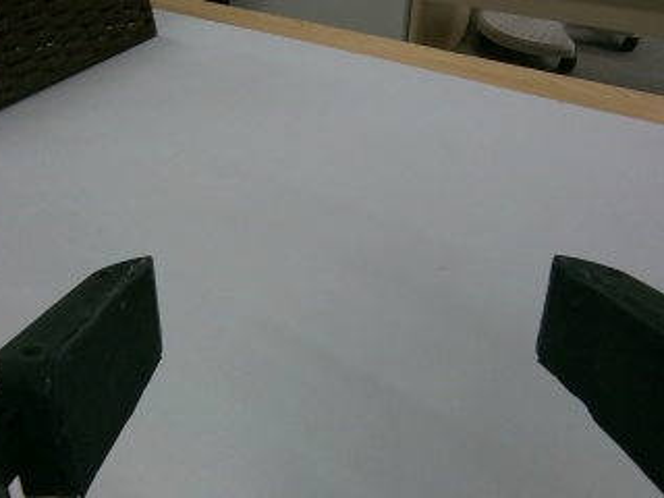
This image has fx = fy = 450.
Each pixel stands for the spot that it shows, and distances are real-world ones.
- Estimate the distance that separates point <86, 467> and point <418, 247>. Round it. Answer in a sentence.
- The direct distance between point <86, 467> and point <418, 247> works out to 9 inches.
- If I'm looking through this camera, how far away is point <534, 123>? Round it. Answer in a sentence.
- From the viewpoint of this photo, point <534, 123> is 14 inches away.
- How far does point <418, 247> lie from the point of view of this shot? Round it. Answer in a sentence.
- Seen from the camera, point <418, 247> lies at a depth of 10 inches.
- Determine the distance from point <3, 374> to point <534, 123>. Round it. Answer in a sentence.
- The straight-line distance between point <3, 374> and point <534, 123> is 15 inches.
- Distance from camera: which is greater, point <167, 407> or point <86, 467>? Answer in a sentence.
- Ranking point <167, 407> and point <86, 467> by depth, the farther comes out as point <167, 407>.
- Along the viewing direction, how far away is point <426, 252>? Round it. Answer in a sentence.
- In this image, the depth of point <426, 252> is roughly 10 inches.
